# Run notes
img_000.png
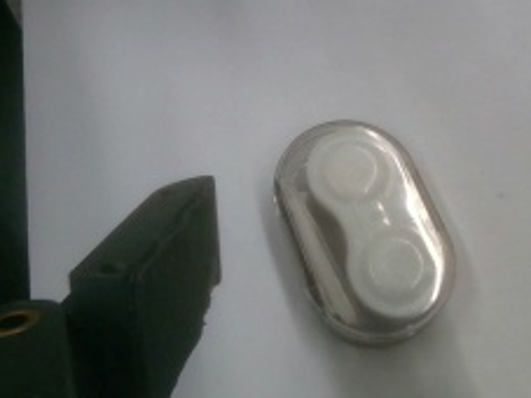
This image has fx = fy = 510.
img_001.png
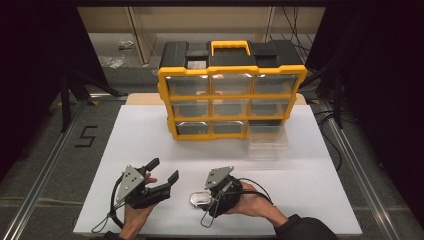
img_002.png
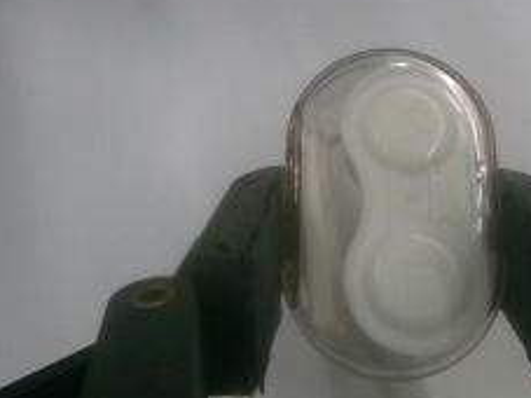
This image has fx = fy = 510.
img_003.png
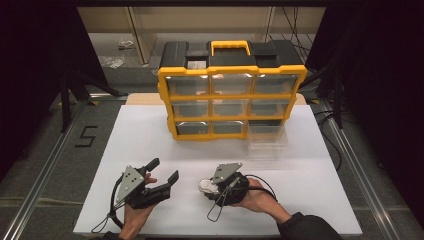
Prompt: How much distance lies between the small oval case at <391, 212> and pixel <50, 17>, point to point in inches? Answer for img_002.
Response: The distance of the small oval case at <391, 212> from pixel <50, 17> is about 6.6 inches.

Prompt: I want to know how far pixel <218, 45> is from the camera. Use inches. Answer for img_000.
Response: The range from the camera to pixel <218, 45> is 7.3 inches.

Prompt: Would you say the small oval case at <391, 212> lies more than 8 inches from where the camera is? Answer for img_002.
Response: no

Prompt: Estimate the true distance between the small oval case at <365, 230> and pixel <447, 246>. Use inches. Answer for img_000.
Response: Measured point to point, the small oval case at <365, 230> and pixel <447, 246> are 1.1 inches apart.

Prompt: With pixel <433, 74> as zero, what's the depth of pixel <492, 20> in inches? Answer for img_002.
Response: Relative to pixel <433, 74>, pixel <492, 20> is further back by 4.0 inches.

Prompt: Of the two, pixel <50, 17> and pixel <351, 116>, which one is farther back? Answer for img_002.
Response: Checking pixel <50, 17> against pixel <351, 116>, the farther from the camera turns out to be pixel <50, 17>.

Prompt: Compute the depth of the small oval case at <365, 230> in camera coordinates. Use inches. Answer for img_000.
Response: From where the picture was taken, the small oval case at <365, 230> is about 5.4 inches away.

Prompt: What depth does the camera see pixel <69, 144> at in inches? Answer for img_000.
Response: Pixel <69, 144> lies at roughly 6.9 inches from the camera.

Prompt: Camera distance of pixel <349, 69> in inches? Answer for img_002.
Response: Pixel <349, 69> has a depth from the camera of 3.4 inches.

